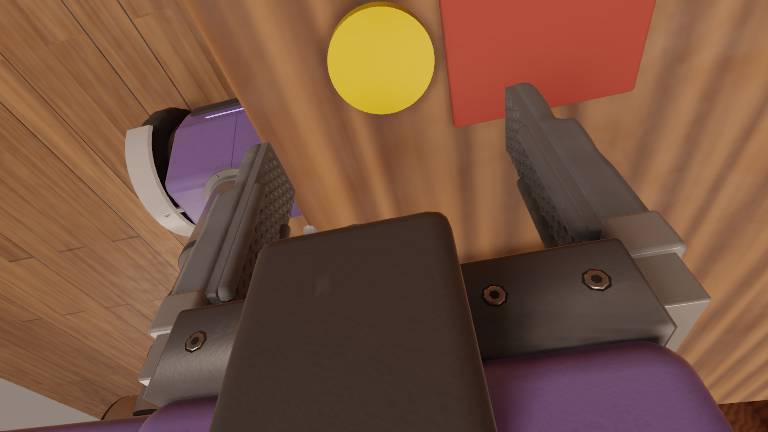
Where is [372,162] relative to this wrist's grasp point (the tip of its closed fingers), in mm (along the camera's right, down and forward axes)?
(-11, -8, 110)

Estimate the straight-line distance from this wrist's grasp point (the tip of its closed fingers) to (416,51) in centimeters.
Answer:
7.8

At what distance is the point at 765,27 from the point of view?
0.673ft

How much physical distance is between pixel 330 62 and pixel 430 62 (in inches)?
2.20

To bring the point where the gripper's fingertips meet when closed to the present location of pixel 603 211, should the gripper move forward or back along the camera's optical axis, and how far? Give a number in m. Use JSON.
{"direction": "back", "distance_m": 0.069}

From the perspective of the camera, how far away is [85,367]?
7.581 feet

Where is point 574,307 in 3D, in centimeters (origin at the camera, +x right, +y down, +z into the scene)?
(3.2, 1.6, 6.3)

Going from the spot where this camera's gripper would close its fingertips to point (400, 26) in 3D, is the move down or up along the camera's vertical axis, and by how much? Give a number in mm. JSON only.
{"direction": "up", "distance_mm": 69}

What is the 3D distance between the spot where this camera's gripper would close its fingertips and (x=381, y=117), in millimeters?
92

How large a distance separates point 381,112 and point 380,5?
5.9cm

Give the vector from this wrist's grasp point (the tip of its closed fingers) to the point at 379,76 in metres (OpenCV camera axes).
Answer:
(-0.005, -0.050, 0.057)

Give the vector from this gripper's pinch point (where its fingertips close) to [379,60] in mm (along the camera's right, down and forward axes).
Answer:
(-5, -57, 51)

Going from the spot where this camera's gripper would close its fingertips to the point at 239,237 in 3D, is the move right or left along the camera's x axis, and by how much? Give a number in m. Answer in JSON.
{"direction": "left", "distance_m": 0.047}

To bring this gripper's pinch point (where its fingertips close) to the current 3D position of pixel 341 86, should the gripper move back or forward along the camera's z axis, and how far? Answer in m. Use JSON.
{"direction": "forward", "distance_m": 0.061}

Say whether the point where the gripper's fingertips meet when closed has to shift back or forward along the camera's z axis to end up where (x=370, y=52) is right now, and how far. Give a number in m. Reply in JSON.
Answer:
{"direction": "forward", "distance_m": 0.048}

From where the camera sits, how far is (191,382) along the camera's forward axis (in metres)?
0.07

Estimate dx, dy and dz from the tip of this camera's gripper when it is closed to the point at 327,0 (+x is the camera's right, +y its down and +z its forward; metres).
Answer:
(-0.032, -0.082, 0.038)

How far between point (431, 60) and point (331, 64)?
5.6 cm

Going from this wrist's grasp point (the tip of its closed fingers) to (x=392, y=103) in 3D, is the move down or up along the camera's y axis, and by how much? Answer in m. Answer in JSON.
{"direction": "up", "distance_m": 0.038}

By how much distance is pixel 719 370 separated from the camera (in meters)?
0.53
